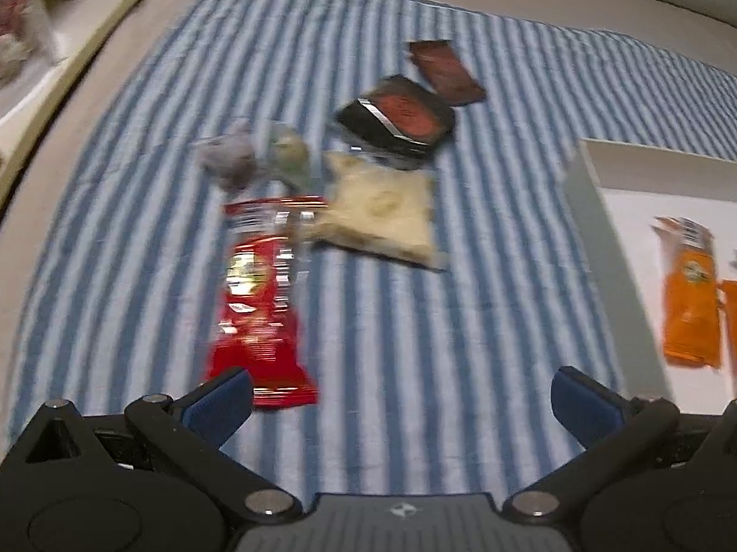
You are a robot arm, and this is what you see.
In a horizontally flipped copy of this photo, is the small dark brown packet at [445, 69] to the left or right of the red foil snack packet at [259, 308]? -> Left
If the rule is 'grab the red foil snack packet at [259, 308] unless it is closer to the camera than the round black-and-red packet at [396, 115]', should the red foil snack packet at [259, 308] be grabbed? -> No
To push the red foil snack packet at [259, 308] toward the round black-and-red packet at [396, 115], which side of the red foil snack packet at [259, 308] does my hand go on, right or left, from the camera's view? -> Left
